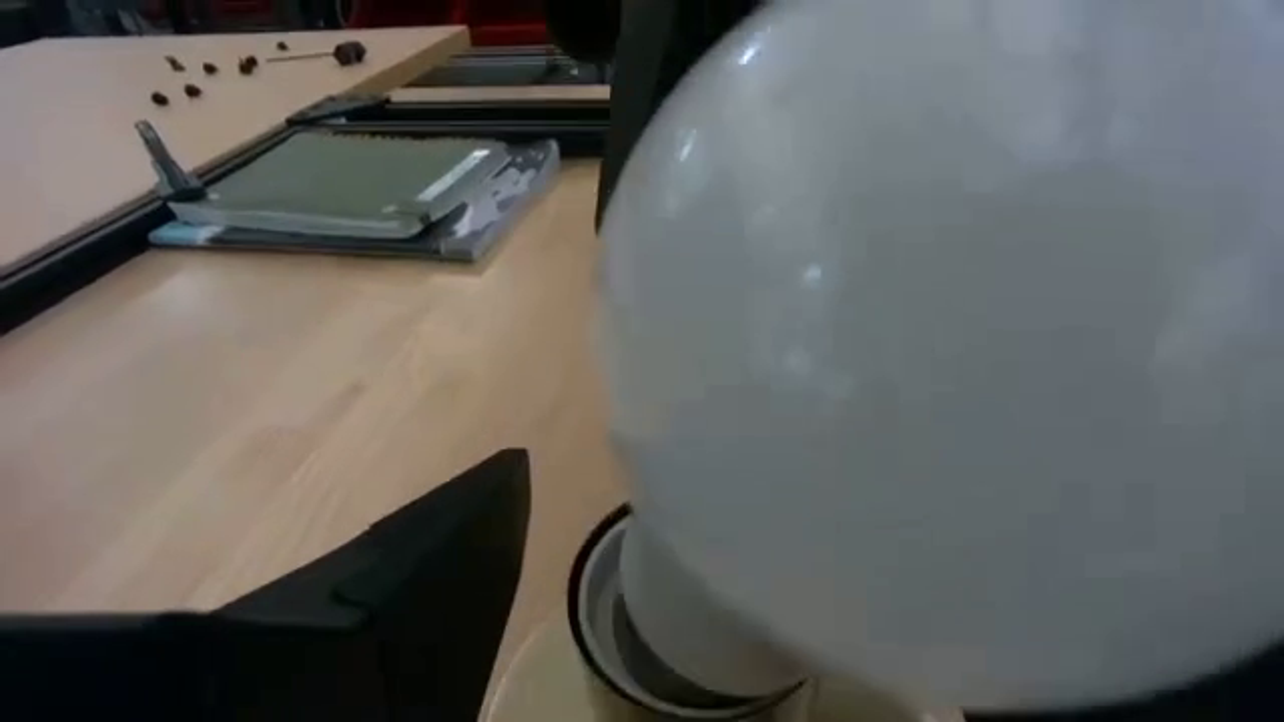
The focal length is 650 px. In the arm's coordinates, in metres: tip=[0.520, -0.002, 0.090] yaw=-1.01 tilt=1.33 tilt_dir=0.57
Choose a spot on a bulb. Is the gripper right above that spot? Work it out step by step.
Bulb: pixel (943, 163)
Spot straight below the gripper: below the picture
Error right in the picture ≈ 0.016 m
Error up in the picture ≈ -0.029 m (measured in the arm's xy plane; from this camera angle, the point appears above the landing spot)
Picture right, in the arm's axes = (cos(yaw), sin(yaw)) = (cos(-1.01), sin(-1.01)) = (0.532, -0.847)
Picture up, in the arm's axes = (-sin(yaw), cos(yaw)) = (0.847, 0.532)
Move = error right × picture right + error up × picture up = 0.016 × (0.532, -0.847) + (-0.029) × (0.847, 0.532) = (-0.016, -0.029) m
New position = tip + move = (0.520, -0.002) + (-0.016, -0.029) = (0.504, -0.031) m
Distance to move = √((-0.016)² + (-0.029)²) = 0.033 m
Lined up (within 0.02 m)? 0.033 ≥ 0.02, so no
